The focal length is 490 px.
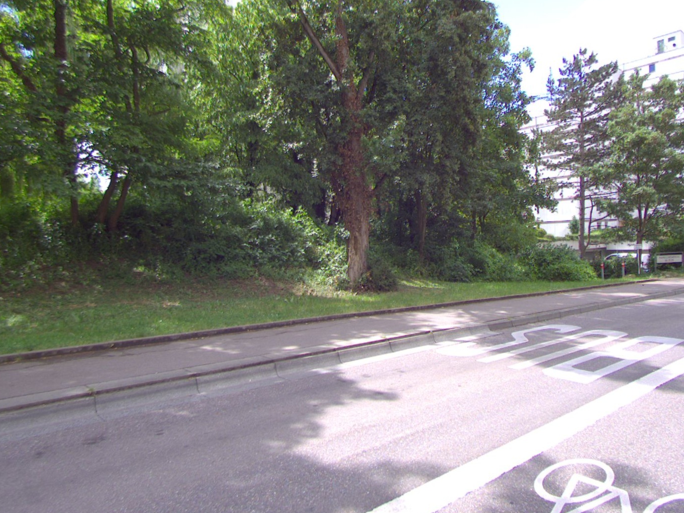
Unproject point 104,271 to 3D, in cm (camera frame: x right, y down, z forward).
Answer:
(-571, 34, 1174)

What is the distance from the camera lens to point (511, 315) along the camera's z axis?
375 inches

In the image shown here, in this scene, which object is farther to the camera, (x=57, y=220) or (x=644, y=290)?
(x=644, y=290)

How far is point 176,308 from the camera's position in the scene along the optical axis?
9.79m

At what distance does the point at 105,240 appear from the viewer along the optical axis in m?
12.8

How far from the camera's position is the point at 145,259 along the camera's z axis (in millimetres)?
12831

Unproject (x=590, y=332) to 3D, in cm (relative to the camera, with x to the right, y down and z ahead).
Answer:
(425, 124, 858)

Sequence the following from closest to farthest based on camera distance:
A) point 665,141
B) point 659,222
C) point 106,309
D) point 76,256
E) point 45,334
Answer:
point 45,334
point 106,309
point 76,256
point 665,141
point 659,222

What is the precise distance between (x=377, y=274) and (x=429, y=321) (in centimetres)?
486

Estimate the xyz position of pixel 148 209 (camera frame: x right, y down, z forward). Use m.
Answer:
(-5.68, -1.32, 14.35)

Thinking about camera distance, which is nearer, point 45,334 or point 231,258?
point 45,334

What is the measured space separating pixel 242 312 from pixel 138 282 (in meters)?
3.93

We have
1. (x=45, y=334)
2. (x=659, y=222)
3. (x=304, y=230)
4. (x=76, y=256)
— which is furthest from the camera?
(x=659, y=222)

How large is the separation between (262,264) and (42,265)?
5375 millimetres

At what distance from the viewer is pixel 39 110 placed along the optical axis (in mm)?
9315

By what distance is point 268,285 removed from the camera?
12949 mm

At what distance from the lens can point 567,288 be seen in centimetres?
1519

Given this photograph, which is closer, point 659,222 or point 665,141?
point 665,141

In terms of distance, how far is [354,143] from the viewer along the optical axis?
13.3 metres

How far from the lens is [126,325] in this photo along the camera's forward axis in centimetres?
763

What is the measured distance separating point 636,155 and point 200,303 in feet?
73.4

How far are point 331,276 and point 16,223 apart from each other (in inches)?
330

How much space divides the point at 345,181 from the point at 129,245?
616 cm
